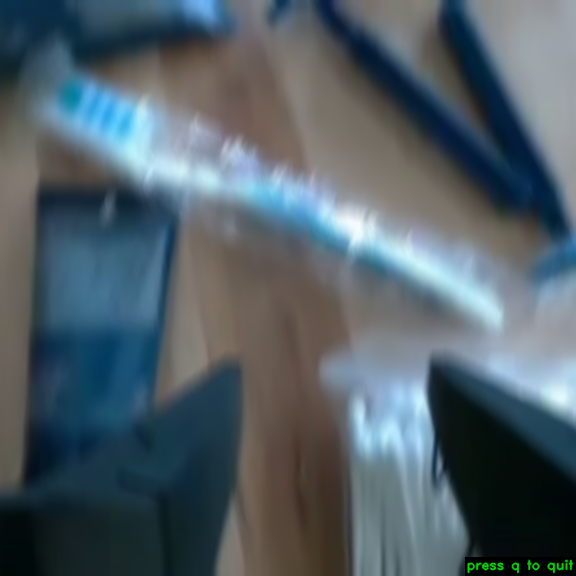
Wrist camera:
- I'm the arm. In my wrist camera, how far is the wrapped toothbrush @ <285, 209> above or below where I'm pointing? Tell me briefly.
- Shift 0.021 m up to line up.
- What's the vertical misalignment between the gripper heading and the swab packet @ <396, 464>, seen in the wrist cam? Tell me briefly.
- About 0.035 m down.
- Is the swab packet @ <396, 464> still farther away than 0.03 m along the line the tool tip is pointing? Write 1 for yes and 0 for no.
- 0
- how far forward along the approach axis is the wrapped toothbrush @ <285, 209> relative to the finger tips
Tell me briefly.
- 0.066 m or so.
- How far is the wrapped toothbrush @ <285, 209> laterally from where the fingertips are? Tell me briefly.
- About 0.014 m left, I think.
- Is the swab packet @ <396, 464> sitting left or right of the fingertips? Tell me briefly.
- I'm going with right.
